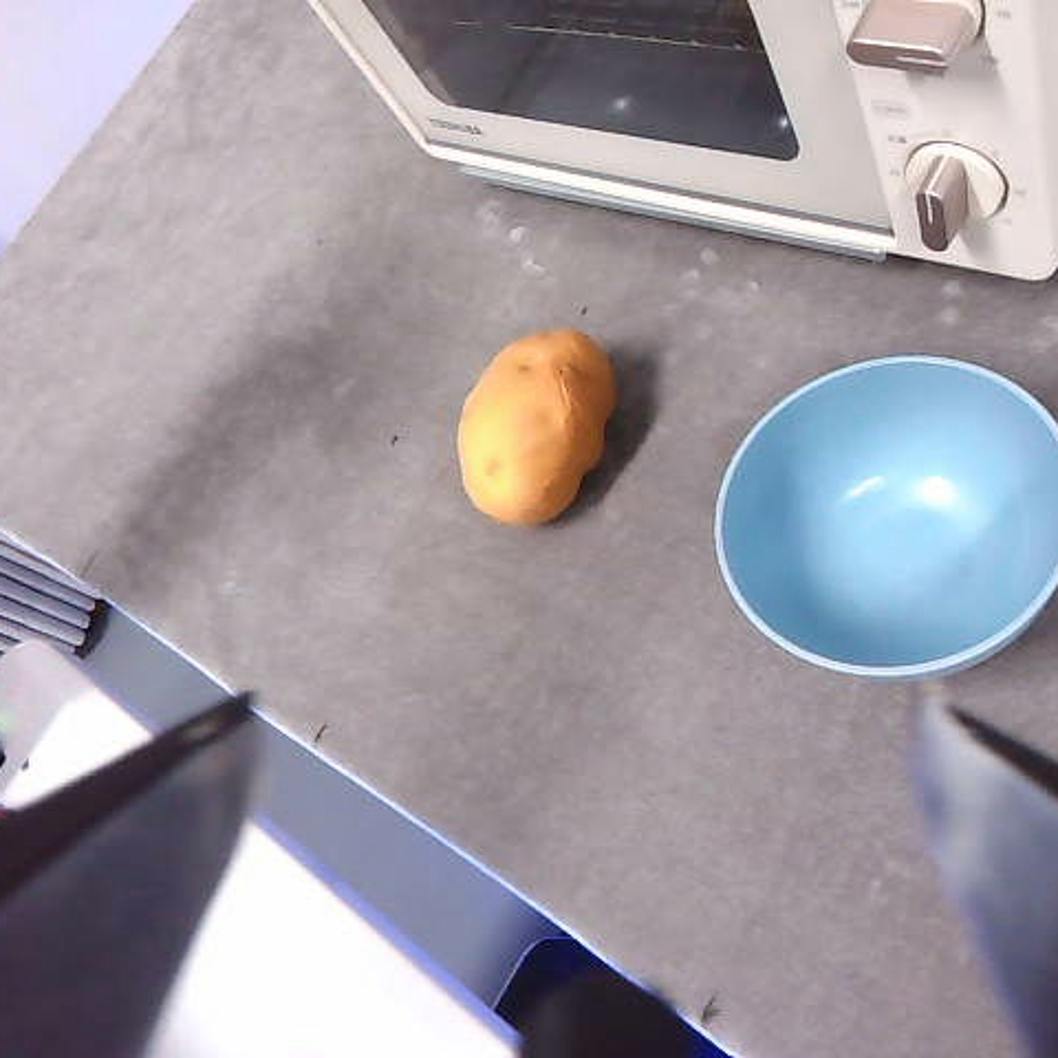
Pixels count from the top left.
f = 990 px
If a curtain were drawn across the photo starting from the left edge, would the empty blue bowl at (900, 514) be hidden before the centre is?
no
Which side of centre, right or left, is the only one the empty blue bowl at (900, 514) is present in?
right
